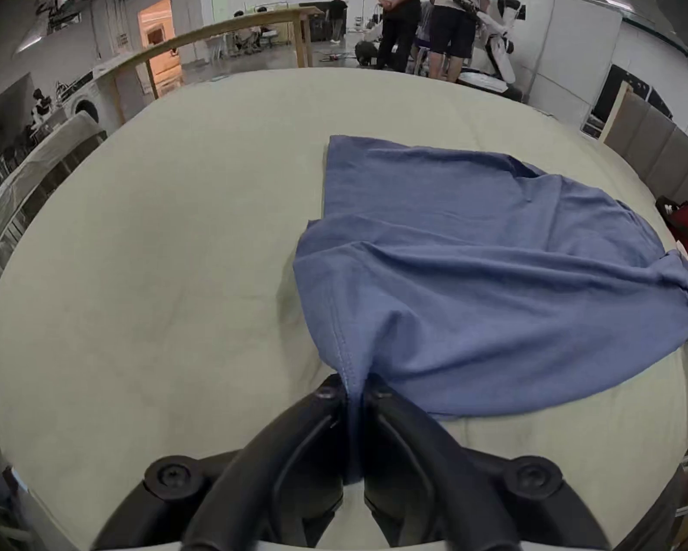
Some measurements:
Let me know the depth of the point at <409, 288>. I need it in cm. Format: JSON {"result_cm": 16.8}
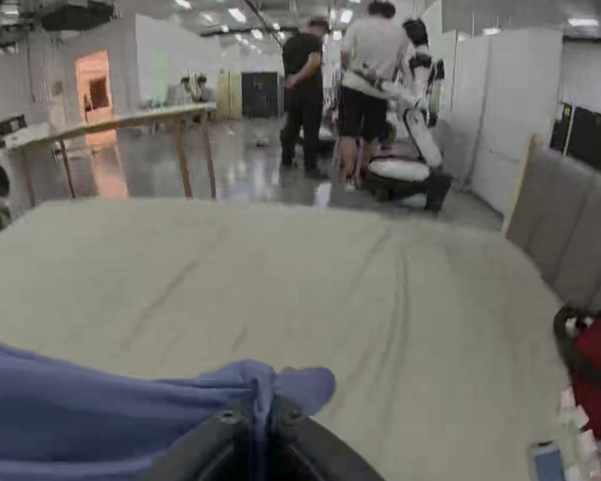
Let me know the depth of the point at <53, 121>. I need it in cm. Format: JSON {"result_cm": 508.0}
